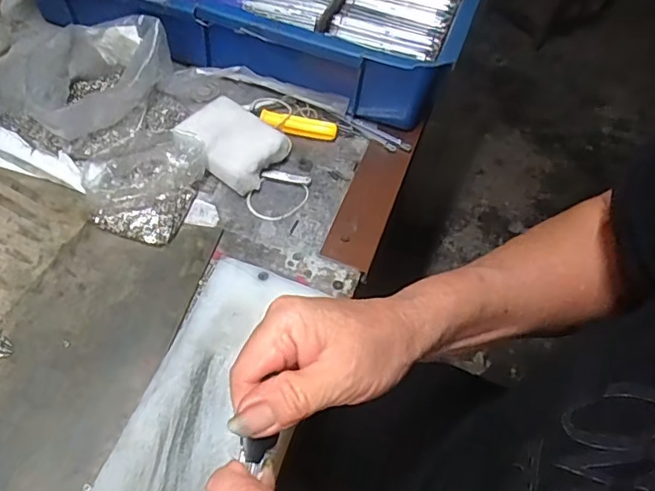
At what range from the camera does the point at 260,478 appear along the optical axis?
0.785ft

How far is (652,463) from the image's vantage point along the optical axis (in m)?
0.191

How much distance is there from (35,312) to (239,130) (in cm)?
21.0

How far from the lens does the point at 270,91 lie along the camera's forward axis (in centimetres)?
48.6

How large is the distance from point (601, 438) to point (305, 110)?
362mm

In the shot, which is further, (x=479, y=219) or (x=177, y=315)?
(x=479, y=219)

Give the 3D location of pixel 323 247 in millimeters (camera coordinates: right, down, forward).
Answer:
(-4, 1, 408)

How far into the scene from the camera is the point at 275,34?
1.427ft

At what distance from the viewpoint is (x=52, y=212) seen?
39.7cm

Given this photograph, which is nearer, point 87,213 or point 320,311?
point 320,311

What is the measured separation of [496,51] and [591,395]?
1.627 m

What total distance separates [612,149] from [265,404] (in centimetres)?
143.5

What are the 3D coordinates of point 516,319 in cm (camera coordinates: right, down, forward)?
(10.9, 4.3, 31.6)

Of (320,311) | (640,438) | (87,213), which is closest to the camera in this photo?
(640,438)

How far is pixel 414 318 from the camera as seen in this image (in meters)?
0.272

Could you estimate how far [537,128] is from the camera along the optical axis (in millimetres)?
1445

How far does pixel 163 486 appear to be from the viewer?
0.958ft

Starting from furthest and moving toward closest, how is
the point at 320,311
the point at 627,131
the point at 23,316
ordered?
the point at 627,131 > the point at 23,316 > the point at 320,311

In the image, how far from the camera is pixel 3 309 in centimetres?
34.9

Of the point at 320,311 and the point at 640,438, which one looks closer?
the point at 640,438

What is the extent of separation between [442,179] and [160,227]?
40.19 inches

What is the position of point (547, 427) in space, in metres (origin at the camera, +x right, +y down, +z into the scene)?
(0.095, 0.079, 0.237)

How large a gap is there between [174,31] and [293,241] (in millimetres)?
225
